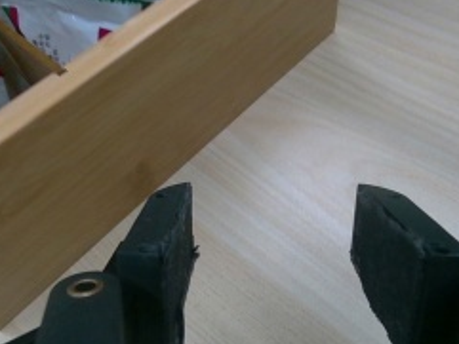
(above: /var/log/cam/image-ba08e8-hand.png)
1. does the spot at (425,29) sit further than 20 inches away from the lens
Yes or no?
No.
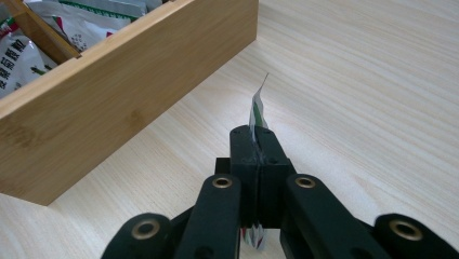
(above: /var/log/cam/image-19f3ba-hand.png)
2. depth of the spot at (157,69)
6.5 inches.
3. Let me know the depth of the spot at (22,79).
6.0 inches.
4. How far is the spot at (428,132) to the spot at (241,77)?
6.1 inches.
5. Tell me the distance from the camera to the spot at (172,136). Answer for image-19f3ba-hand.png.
7.3 inches.
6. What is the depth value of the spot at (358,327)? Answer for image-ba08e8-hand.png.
6.0 inches.
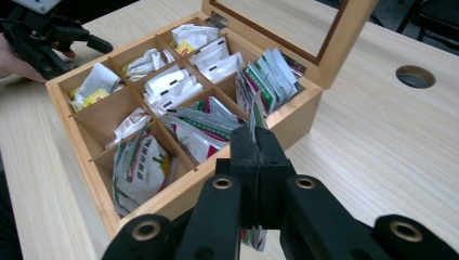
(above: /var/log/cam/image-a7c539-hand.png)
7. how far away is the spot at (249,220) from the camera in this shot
3.3 inches.
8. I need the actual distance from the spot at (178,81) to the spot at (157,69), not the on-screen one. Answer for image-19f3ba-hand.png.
1.0 inches.
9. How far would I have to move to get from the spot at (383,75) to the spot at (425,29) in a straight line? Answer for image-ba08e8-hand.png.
1.8 inches.
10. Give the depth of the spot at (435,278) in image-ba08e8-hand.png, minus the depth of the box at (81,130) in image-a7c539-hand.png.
-7.0 inches.
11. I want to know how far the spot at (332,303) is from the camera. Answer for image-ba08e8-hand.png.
6.2 inches.
